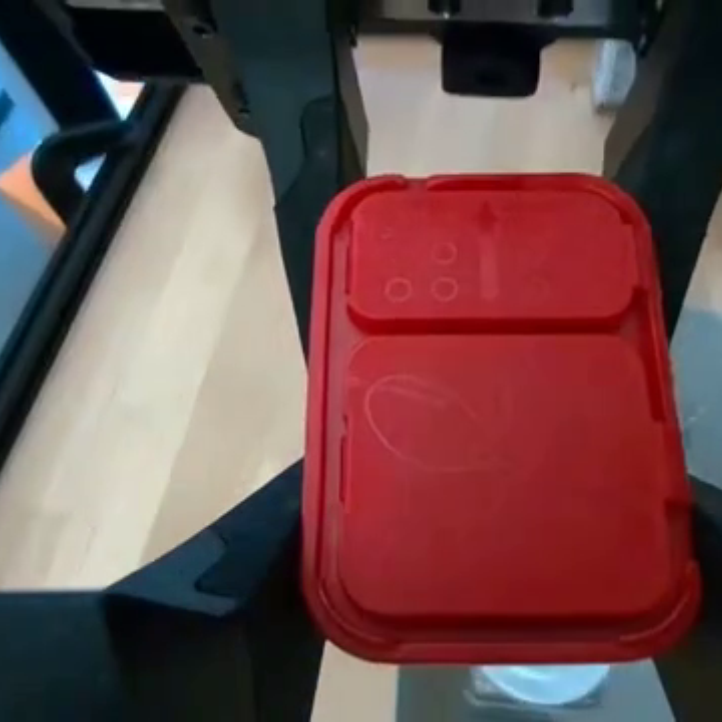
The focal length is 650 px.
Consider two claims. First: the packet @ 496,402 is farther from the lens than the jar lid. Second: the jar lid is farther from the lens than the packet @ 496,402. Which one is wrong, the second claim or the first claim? The first claim.
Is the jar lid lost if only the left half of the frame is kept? Yes.
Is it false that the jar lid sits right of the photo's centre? No.
